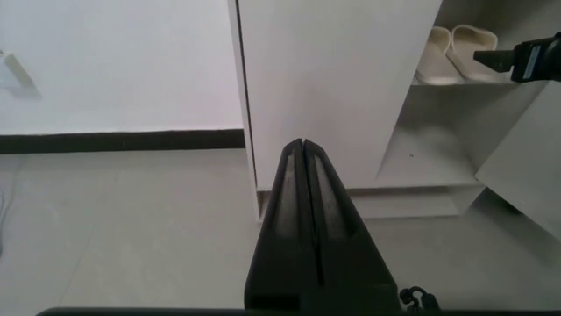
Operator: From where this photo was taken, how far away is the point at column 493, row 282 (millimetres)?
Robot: 509 mm.
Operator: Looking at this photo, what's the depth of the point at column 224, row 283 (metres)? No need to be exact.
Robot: 0.50 m.
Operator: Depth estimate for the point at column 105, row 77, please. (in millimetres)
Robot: 550 mm.
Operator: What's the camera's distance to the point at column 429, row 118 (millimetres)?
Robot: 568 mm.
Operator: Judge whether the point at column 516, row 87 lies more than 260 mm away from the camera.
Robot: Yes.
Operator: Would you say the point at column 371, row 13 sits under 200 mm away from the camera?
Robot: No.
